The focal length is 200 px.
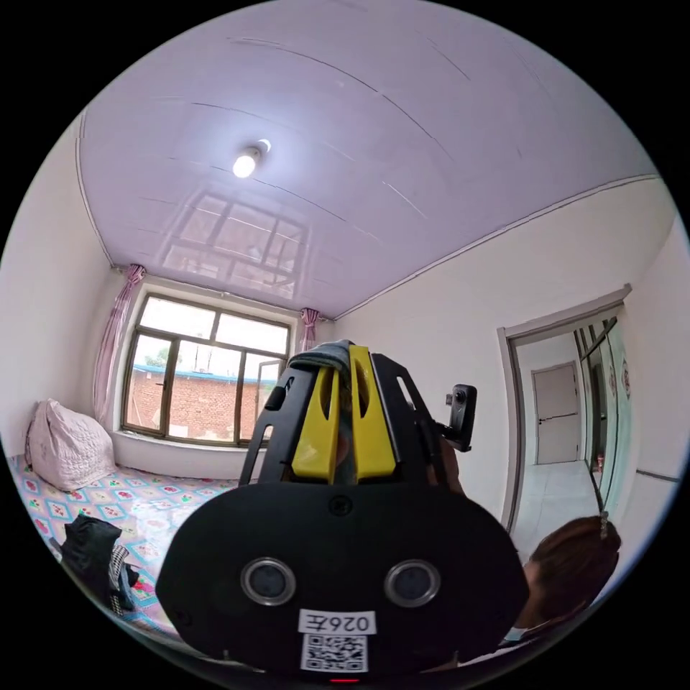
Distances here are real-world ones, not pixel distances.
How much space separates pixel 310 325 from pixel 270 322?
0.66 meters

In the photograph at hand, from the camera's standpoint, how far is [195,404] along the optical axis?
7.349ft

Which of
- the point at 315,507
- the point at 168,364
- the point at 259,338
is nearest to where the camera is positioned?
the point at 315,507

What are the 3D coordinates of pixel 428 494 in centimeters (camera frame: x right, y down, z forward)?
(2.3, 4.2, 4.8)

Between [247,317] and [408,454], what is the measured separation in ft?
10.74

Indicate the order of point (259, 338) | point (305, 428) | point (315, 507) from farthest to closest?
point (259, 338) > point (305, 428) > point (315, 507)

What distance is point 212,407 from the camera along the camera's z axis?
7.750 ft

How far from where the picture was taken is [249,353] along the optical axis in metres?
2.82

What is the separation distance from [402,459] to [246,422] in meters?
3.07

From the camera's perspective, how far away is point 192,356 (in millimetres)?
2344

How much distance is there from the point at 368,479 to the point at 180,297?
11.224ft

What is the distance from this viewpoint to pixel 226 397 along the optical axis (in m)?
2.51

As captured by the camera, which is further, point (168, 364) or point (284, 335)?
point (284, 335)

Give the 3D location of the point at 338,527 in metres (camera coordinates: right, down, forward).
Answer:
(-0.003, 0.046, 0.041)

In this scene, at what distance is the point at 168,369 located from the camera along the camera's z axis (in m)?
2.11

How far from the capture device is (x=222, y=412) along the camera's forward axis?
2425 millimetres

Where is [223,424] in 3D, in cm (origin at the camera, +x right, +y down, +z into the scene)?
(-172.9, 99.8, 238.5)

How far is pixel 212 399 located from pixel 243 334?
1.06m

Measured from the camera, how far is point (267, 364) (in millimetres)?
2938

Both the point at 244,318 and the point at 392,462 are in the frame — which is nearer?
the point at 392,462

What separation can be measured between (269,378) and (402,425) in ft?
10.23

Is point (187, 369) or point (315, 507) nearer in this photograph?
point (315, 507)

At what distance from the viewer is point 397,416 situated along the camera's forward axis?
3.16 inches
